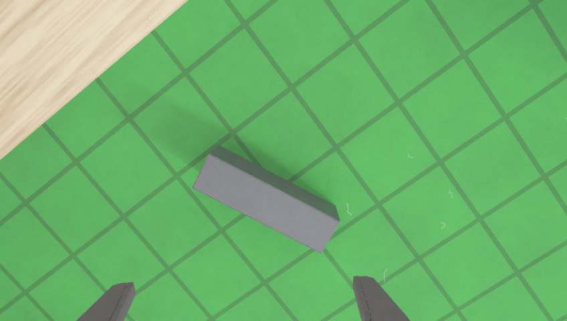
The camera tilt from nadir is 12 degrees.
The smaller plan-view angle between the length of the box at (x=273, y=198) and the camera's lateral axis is 28 degrees.
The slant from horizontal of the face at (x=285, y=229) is 0 degrees.
